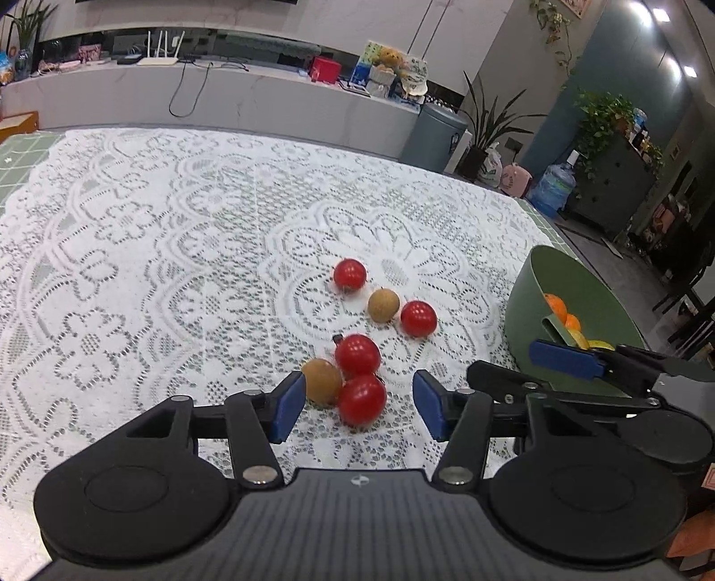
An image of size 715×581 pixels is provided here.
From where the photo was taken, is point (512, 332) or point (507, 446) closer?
point (507, 446)

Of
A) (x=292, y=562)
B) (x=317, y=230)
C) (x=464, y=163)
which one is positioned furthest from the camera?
(x=464, y=163)

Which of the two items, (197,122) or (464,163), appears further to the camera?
(464,163)

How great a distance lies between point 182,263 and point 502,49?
231.1 cm

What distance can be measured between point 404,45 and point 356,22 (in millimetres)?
314

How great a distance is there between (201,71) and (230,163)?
1.279 metres

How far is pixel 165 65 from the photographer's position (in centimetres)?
105.4

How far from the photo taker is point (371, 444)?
20.1 centimetres

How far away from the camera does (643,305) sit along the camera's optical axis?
6.584ft

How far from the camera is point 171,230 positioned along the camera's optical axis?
0.267m

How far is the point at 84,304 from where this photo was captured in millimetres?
185

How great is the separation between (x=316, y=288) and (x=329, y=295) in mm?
13

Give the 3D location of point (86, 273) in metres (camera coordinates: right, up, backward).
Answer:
(-0.219, 0.020, -0.201)

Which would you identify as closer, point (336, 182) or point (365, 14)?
point (336, 182)

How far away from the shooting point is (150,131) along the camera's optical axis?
1.261ft

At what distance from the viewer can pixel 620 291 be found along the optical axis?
191.8cm

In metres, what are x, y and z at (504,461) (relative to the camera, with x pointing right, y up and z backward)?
(0.114, -0.128, -0.222)

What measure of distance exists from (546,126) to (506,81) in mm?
569

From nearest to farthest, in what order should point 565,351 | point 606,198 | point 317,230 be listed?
1. point 565,351
2. point 317,230
3. point 606,198

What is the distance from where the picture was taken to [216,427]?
0.086 meters

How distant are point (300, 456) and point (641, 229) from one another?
16.540 ft

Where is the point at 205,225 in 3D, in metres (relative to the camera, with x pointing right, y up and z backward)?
(-0.146, 0.069, -0.287)

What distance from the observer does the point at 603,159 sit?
206.7 cm
